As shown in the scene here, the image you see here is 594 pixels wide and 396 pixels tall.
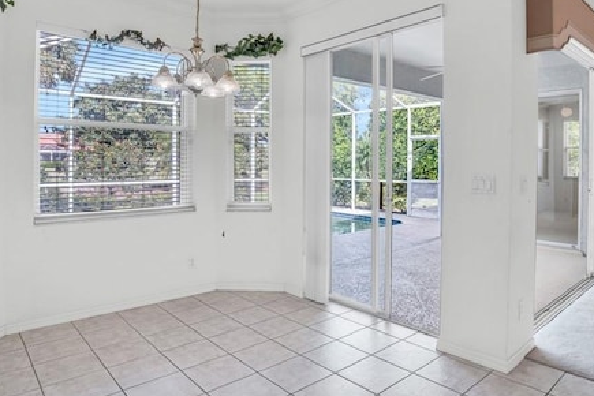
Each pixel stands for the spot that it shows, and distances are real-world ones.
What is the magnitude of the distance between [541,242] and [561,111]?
2.03 meters

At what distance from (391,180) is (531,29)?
4.88 ft

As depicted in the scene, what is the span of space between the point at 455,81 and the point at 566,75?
4.08 metres

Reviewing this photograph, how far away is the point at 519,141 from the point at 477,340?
129cm

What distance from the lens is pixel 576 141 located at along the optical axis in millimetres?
6036

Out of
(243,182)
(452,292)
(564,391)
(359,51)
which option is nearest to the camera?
(564,391)

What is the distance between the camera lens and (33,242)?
3.57m

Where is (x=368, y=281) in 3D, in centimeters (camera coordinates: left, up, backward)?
(-67, -77, -404)

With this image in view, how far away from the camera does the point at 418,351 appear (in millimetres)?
2939

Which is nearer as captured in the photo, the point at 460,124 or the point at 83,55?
the point at 460,124

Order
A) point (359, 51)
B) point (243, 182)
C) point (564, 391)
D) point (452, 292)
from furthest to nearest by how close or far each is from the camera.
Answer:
point (243, 182)
point (359, 51)
point (452, 292)
point (564, 391)

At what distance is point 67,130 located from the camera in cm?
367

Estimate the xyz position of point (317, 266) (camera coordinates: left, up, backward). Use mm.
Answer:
(-203, -621, -4030)

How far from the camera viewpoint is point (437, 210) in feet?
23.1

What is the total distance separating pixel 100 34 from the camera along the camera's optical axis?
3.71 m

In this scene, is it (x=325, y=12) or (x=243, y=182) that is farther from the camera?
(x=243, y=182)

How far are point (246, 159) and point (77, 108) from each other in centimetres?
149

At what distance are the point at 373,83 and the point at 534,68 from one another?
122cm

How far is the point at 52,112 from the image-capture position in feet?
11.8

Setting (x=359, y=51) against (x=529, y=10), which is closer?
(x=529, y=10)

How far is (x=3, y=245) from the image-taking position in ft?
11.3

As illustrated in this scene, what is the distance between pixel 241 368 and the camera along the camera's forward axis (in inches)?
112

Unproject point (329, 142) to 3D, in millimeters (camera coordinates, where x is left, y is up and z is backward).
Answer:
(-305, 503, -3877)
